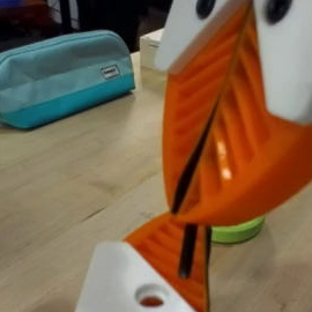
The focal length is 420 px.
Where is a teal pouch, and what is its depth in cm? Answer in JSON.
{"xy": [58, 79], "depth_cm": 57.1}
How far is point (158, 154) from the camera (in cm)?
54.0
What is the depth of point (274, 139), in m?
0.101
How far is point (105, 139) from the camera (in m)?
0.562
